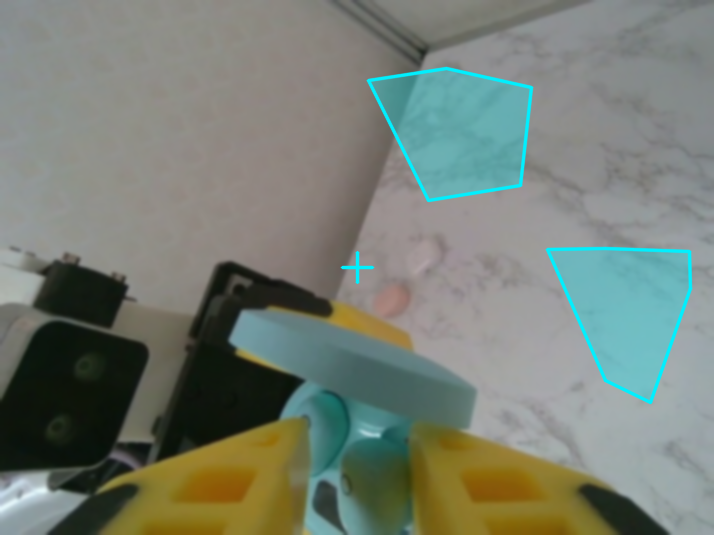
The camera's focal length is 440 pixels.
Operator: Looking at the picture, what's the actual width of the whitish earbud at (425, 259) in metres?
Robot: The span of the whitish earbud at (425, 259) from edge to edge is 0.060 m.
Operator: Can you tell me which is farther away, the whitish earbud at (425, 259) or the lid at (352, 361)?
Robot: Seen from the camera, of the whitish earbud at (425, 259) and the lid at (352, 361) the further one is the whitish earbud.
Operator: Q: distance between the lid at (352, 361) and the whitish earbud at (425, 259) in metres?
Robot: The 3D distance between the lid at (352, 361) and the whitish earbud at (425, 259) comes to 0.558 m.
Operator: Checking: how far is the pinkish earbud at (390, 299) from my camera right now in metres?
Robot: The pinkish earbud at (390, 299) sits 0.636 m from the camera.
